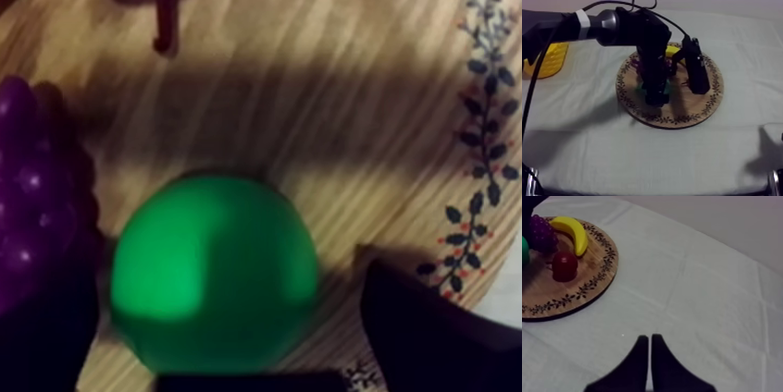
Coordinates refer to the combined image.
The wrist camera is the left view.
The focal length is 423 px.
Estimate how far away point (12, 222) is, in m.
0.127
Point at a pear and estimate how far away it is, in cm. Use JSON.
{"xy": [203, 233], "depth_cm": 11.0}
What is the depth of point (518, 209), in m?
0.133
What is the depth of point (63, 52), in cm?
15.1
